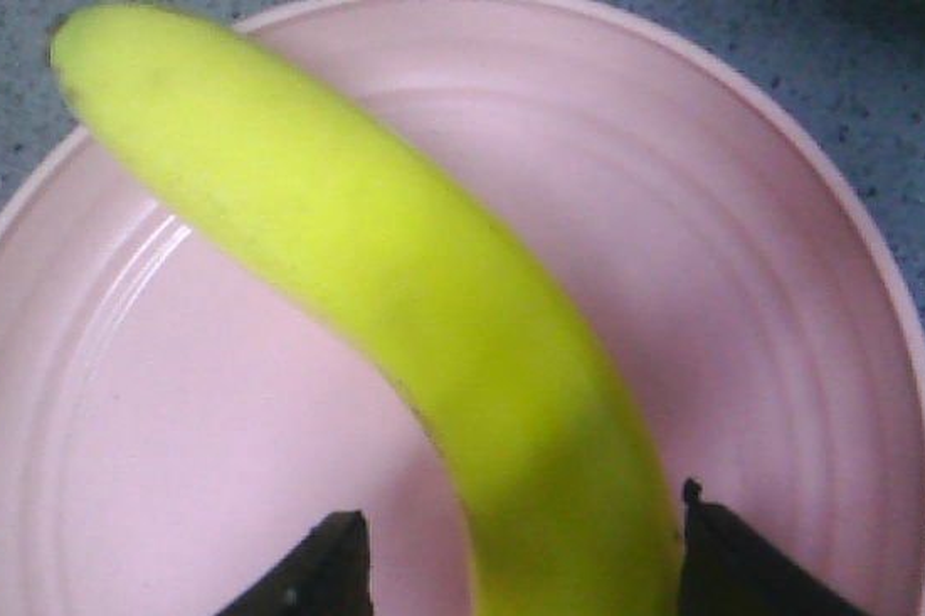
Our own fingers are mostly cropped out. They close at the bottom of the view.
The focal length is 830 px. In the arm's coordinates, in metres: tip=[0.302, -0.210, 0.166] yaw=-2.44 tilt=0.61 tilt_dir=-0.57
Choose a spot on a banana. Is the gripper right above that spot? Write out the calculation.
Banana: pixel (268, 160)
Spot straight below the gripper: (525, 603)
Gap right in the picture ≈ -0.043 m
Gap up in the picture ≈ 0.069 m
Picture right, in the arm's axes = (cos(yaw), sin(yaw)) = (cos(-2.44), sin(-2.44)) = (-0.764, -0.645)
Picture up, in the arm's axes = (-sin(yaw), cos(yaw)) = (0.645, -0.764)
Move = gap right * picture right + gap up * picture up = -0.043 * (-0.764, -0.645) + 0.069 * (0.645, -0.764) = (0.077, -0.025) m
New position = tip + move = (0.302, -0.210) + (0.077, -0.025) = (0.379, -0.235) m
Length of the move = sqrt(0.077^2 + (-0.025)^2) = 0.081 m
Lined up (within 0.02 m)? 0.081 >= 0.02, so no
